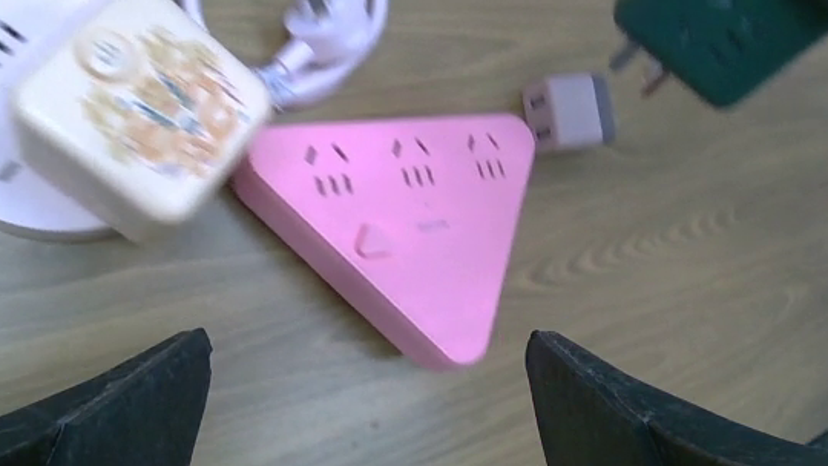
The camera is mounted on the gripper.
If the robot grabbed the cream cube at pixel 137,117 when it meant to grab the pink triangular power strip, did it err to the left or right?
left
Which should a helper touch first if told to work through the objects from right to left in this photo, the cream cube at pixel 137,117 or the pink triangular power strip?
the pink triangular power strip
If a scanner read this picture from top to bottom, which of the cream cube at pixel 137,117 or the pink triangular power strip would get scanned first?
the cream cube
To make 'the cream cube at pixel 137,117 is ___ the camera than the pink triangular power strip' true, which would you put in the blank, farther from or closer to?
closer to
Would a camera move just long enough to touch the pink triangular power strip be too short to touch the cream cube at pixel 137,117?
no
